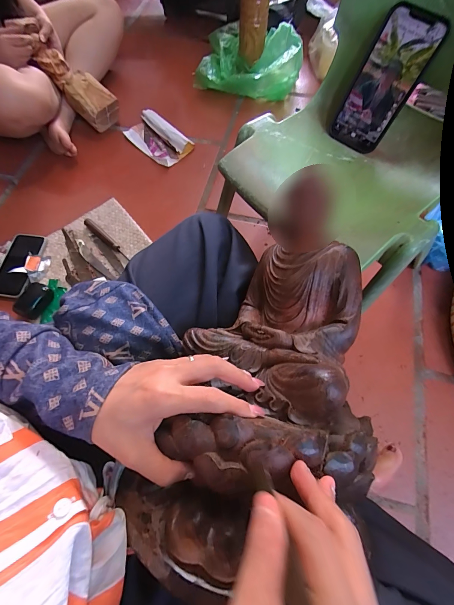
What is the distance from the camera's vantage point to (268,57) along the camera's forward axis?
812 millimetres

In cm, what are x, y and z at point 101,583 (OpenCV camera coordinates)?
(-9.3, 20.7, 22.2)

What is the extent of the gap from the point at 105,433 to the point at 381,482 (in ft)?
1.169

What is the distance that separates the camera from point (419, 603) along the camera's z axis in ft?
0.788

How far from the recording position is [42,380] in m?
0.240

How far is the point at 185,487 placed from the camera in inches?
9.95

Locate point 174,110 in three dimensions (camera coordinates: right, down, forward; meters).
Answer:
(-0.169, -0.618, 0.929)

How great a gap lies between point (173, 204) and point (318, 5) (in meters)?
0.718

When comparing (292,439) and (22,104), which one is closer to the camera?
(292,439)

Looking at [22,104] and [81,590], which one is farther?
[22,104]

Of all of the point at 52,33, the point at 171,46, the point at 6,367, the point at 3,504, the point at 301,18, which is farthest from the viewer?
the point at 171,46

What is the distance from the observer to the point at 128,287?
0.361 m

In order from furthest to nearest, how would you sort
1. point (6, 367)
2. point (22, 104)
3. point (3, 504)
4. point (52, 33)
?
point (52, 33) → point (22, 104) → point (6, 367) → point (3, 504)

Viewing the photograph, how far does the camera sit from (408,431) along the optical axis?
51.1 cm

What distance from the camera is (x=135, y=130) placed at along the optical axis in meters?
0.824

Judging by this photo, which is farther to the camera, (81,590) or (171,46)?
(171,46)

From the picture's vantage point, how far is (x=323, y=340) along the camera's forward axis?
0.962 feet

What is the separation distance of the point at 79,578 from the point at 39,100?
843 mm

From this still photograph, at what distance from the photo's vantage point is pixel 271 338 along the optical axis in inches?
11.81

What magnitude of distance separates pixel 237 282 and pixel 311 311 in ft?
0.376

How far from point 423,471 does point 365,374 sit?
0.169 meters

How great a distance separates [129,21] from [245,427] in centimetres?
151.7

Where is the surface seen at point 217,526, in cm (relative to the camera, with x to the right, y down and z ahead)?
(-0.7, 16.8, 22.5)
